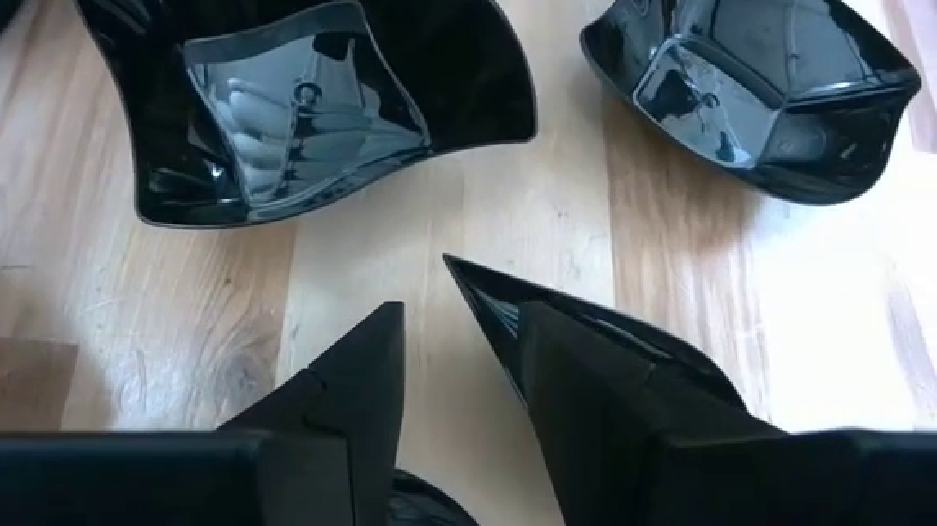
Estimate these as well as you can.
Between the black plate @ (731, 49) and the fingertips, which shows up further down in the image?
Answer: The fingertips
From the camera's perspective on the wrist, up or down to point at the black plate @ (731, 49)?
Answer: Up
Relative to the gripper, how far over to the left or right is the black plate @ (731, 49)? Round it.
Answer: Right: 0.09 m
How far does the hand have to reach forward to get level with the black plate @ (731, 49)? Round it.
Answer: 0.08 m
